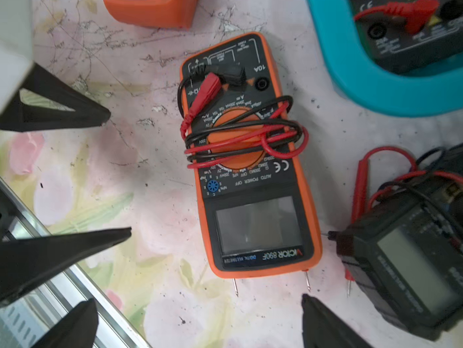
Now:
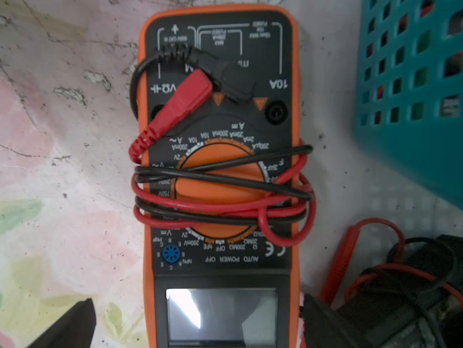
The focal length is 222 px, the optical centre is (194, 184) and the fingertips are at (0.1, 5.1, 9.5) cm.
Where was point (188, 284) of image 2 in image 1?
[228, 203]
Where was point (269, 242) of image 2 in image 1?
[275, 162]
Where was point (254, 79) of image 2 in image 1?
[243, 70]
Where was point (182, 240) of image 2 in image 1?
[218, 174]
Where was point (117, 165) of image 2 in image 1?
[175, 157]
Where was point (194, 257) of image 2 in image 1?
[227, 184]
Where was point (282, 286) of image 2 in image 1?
[294, 193]
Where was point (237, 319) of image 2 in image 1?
[267, 225]
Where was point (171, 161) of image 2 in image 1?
[204, 129]
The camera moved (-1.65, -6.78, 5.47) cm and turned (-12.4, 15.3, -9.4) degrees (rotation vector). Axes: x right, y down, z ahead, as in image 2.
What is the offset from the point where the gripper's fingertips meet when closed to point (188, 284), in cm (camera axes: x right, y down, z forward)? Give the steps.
In image 1: (228, 203)
Lens distortion: small
Without the rotation = (228, 203) rotated by (12.4, -15.3, 9.4) degrees = (169, 155)
Parallax in y = 155 − 284 = -129 px
Pixels from centre = 155 − 184 = -29 px
Depth = (focal length × move down − pixels from centre × move ahead) ÷ parallax = (222 × (-6.78) − (-29) × 5.47) ÷ (-129) = (-1505.16 − (-158.63)) ÷ (-129) = -1346.53 ÷ (-129) = 10.4 cm
Right of the camera ≈ -0.3 cm
Down from the camera ≈ 4.4 cm
Offset = (right, down, depth) − fingertips = (-0.3, 4.4, 10.4) − (0.1, 5.1, 9.5) = (-0.4, -0.7, 0.9) cm
Between the fingers? maybe
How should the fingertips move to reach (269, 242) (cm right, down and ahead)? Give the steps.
In image 1: (275, 162)
Lens distortion: small
Without the rotation = (275, 162) rotated by (12.4, -15.3, 9.4) degrees = (221, 123)
Parallax in y = 123 − 242 = -119 px
Pixels from centre = 123 − 184 = -61 px
Depth = (focal length × move down − pixels from centre × move ahead) ÷ parallax = (222 × (-6.78) − (-61) × 5.47) ÷ (-119) = (-1505.16 − (-333.67)) ÷ (-119) = -1171.49 ÷ (-119) = 9.8 cm
Right of the camera ≈ 3.3 cm
Down from the camera ≈ 2.4 cm
Offset = (right, down, depth) − fingertips = (3.3, 2.4, 9.8) − (0.1, 5.1, 9.5) = (3.2, -2.7, 0.3) cm
Between the fingers? no
